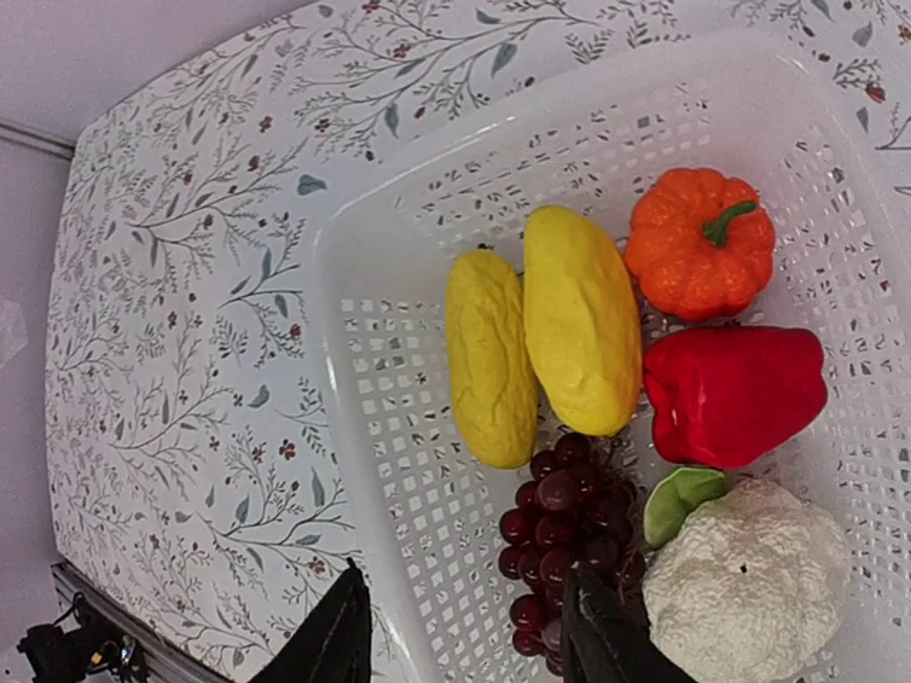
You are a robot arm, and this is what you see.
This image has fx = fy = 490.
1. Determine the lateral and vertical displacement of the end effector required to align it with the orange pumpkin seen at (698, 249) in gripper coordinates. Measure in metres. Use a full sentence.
To center the orange pumpkin seen at (698, 249) on the tool axis, the gripper moves 0.11m to the right and 0.04m up.
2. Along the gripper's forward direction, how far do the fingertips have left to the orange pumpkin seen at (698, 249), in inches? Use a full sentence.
Along the gripper's pointing direction, the orange pumpkin seen at (698, 249) lies ahead of the fingertips by 6in.
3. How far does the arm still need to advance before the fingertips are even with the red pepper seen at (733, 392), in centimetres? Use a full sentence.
To be level with the red pepper seen at (733, 392), the gripper must still advance 9cm.
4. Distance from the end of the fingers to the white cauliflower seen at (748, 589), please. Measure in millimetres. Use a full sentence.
The distance separating the white cauliflower seen at (748, 589) from the fingertips is 154mm.
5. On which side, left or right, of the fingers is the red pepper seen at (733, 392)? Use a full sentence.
The lateral correction needed for the red pepper seen at (733, 392) is to the right.
